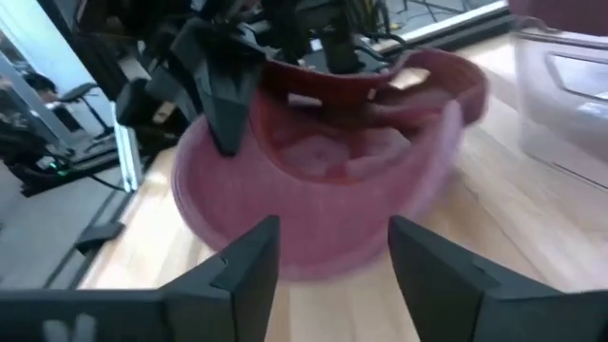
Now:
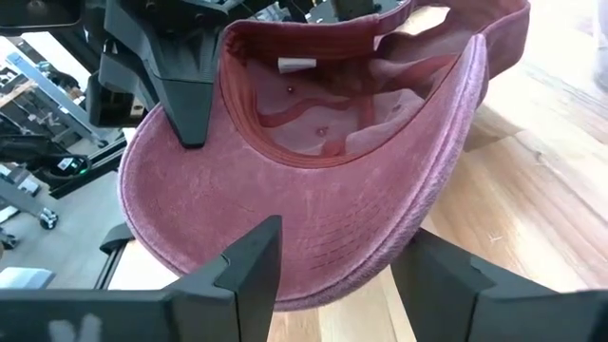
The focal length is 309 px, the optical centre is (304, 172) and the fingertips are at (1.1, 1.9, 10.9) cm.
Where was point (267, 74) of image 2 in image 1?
[275, 104]
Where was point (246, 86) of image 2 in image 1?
[265, 112]
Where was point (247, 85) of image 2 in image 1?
[266, 111]
